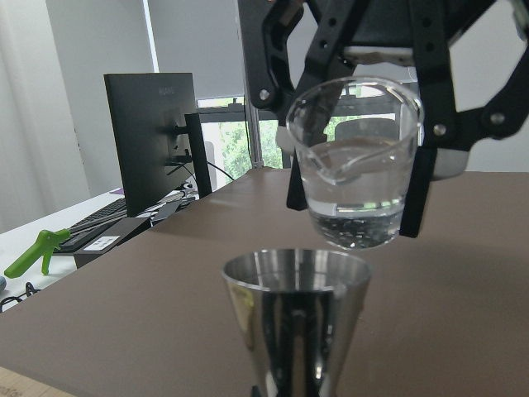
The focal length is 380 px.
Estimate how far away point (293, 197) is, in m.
0.195
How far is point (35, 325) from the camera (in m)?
0.552
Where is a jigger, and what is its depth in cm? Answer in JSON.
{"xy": [298, 298], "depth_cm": 10.6}
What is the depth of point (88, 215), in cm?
136.2
